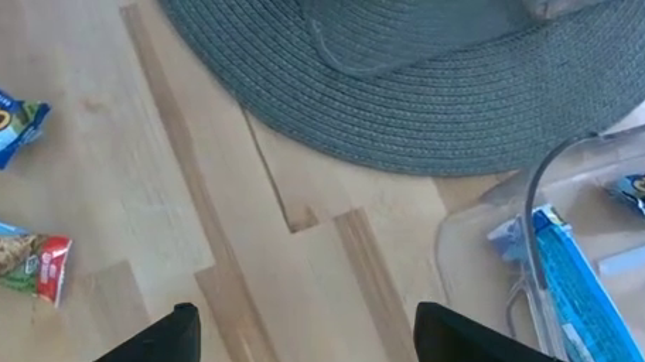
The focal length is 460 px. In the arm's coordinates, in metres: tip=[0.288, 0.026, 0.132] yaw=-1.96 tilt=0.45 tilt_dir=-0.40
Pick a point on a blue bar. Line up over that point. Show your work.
Blue bar: at (591, 303)
Spot straight below the gripper: (295, 308)
Offset right in the image ≈ 0.156 m
Offset up in the image ≈ 0.002 m
Image right, in the arm's axes = (cos(yaw), sin(yaw)) = (cos(-1.96), sin(-1.96)) = (-0.379, -0.925)
Image up, in the arm's axes = (-sin(yaw), cos(yaw)) = (0.925, -0.379)
Move = offset right * image right + offset up * image up = 0.156 * (-0.379, -0.925) + 0.002 * (0.925, -0.379) = (-0.057, -0.145) m
Target = tip + move = (0.288, 0.026) + (-0.057, -0.145) = (0.231, -0.119) m
Distance to move = sqrt((-0.057)^2 + (-0.145)^2) = 0.156 m
Lined up before the move (within 0.02 m)? 0.156 >= 0.02, so no
